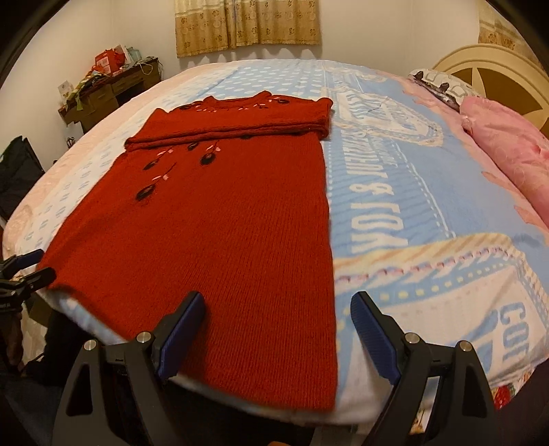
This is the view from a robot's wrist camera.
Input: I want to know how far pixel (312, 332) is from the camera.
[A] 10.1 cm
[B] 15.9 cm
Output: A
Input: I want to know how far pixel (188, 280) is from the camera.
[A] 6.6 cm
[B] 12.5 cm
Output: B
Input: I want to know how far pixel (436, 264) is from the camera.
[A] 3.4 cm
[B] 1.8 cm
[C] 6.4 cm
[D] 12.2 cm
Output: D
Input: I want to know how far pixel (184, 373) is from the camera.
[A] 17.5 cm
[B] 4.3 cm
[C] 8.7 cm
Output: C
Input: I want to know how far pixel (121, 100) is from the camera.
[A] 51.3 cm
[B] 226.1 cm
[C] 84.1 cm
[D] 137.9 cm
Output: D
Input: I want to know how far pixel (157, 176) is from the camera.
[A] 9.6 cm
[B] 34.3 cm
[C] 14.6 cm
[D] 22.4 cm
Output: D
